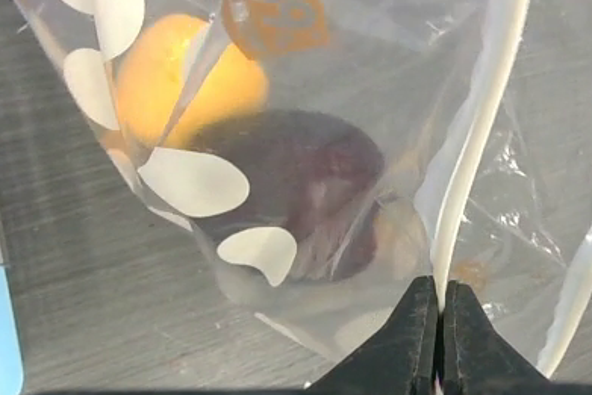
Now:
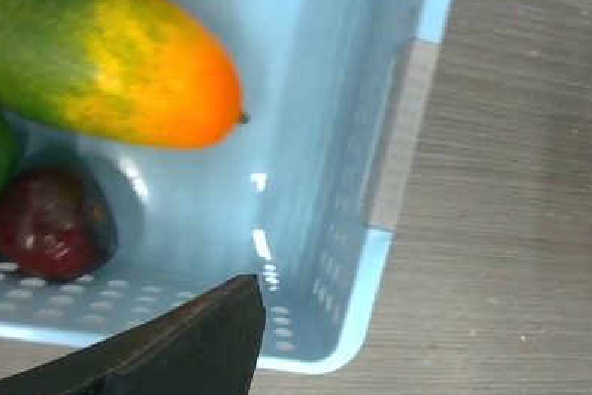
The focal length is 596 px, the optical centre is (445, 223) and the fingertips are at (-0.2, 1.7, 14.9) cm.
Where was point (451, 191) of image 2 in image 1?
[130, 207]
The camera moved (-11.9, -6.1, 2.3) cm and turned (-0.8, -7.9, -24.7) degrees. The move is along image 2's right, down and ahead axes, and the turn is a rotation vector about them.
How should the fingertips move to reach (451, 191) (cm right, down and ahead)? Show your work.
In image 1: (130, 207)
Lens distortion: small
Without the rotation = (130, 207) rotated by (0.8, 7.9, 24.7) degrees = (260, 94)
Disparity in x = 260 - 451 = -191 px
Pixels from centre = 260 - 445 = -185 px
Depth = (focal length * move right - pixels from centre * move ahead) / disparity = (596 * (-11.9) - (-185) * 2.3) / (-191) = (-7092.4 - (-425.5)) / (-191) = -6666.9 / (-191) = 34.9 cm
Right of the camera = (x - centre x) * depth / focal length = (451 - 445) * 34.9 / 596 = 0.4 cm
Down from the camera = (y - centre y) * depth / focal length = (191 - 223) * 34.9 / 596 = -1.9 cm
Offset = (right, down, depth) - fingertips = (0.4, -1.9, 34.9) - (-0.2, 1.7, 14.9) = (0.6, -3.6, 20.0) cm
Between the fingers? no
